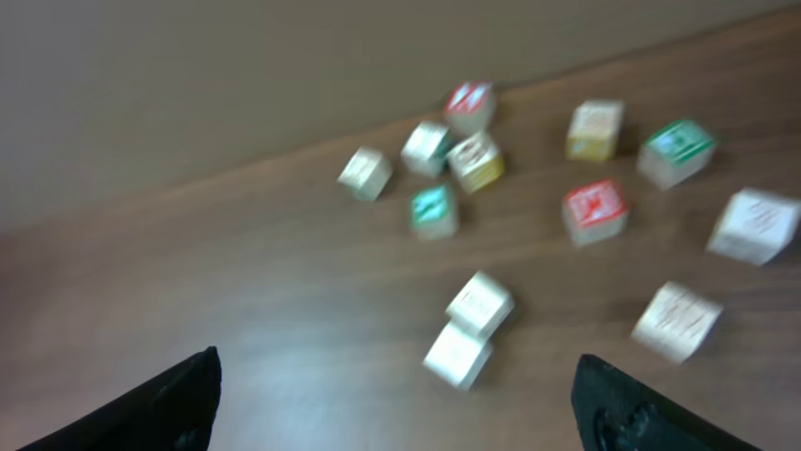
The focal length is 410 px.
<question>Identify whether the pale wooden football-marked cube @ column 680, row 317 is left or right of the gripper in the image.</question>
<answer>Right.</answer>
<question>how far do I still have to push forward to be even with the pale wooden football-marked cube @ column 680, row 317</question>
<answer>121 mm.</answer>
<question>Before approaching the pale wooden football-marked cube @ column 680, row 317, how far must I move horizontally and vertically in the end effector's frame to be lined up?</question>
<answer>Right by 165 mm; down by 76 mm.</answer>
